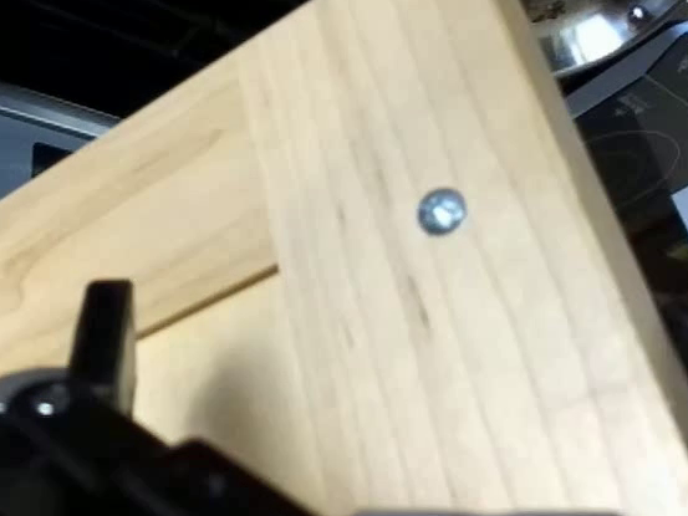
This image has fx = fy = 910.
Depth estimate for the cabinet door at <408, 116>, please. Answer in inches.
~6.5 inches

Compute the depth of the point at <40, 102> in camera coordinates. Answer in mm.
~748 millimeters

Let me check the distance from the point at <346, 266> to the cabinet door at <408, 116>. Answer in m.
~0.029 meters

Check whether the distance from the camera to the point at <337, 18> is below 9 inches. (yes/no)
yes

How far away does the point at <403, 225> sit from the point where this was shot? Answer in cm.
~15.8 centimeters

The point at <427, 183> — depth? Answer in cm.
~15.8 centimeters

